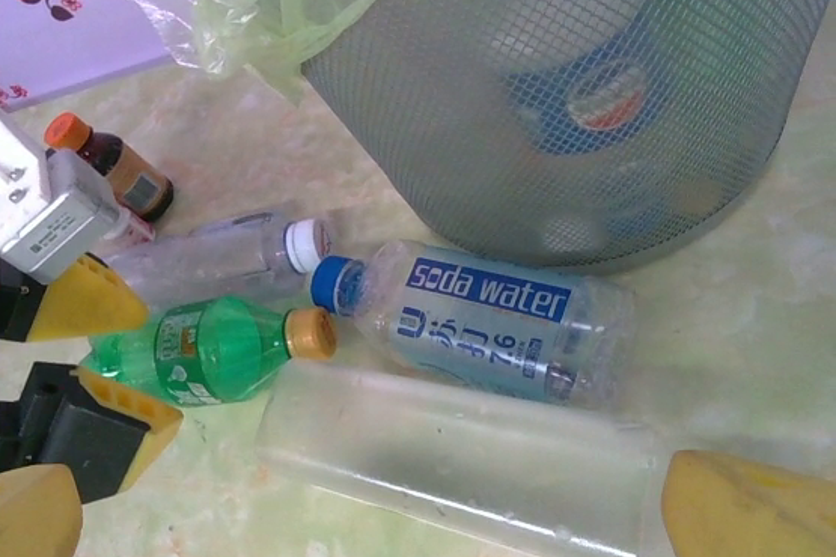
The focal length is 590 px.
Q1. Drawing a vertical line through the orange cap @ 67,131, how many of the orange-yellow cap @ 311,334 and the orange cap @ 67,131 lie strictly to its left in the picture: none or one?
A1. None.

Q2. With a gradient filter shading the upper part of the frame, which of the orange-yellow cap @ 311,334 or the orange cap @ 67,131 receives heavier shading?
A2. The orange cap.

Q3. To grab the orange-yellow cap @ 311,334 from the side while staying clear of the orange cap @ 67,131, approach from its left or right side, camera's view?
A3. Right.

